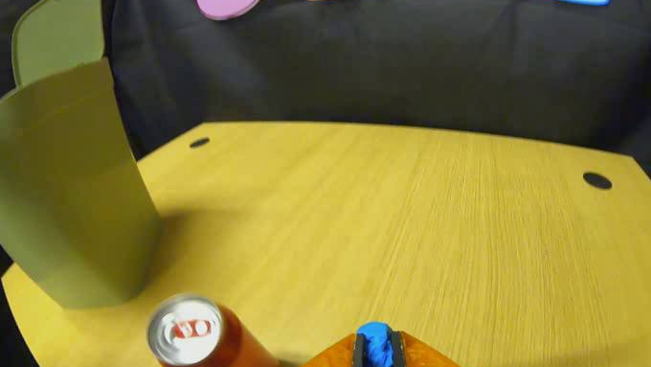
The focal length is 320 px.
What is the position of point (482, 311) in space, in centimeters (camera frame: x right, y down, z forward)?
(14.7, 13.5, 24.8)

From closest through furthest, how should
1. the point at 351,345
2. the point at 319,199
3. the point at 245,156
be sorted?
the point at 351,345 < the point at 319,199 < the point at 245,156

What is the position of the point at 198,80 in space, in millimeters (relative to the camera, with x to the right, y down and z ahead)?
(-391, -362, 866)

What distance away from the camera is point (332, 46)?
25.52 inches

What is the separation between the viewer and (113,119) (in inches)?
12.35

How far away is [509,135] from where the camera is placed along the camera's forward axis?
0.605 metres

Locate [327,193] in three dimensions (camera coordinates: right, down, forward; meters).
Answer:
(0.004, 0.016, 0.479)

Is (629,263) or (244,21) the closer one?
(629,263)

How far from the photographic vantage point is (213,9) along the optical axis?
26.90 inches

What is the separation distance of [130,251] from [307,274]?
0.232 m

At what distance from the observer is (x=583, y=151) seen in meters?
0.517

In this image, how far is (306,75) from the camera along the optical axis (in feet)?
2.367

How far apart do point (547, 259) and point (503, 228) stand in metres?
0.076

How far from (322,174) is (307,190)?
0.174ft

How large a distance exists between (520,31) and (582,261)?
48.8 centimetres

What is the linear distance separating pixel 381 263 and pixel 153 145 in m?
1.200

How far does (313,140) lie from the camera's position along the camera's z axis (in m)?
0.686

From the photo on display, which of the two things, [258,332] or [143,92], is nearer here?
[258,332]

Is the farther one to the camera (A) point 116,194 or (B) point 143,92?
(B) point 143,92

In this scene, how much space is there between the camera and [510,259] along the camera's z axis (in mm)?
301

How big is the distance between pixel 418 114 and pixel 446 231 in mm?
399

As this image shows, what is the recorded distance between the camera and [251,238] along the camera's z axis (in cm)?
40.6

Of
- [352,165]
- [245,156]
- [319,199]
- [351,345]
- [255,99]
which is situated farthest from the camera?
[255,99]
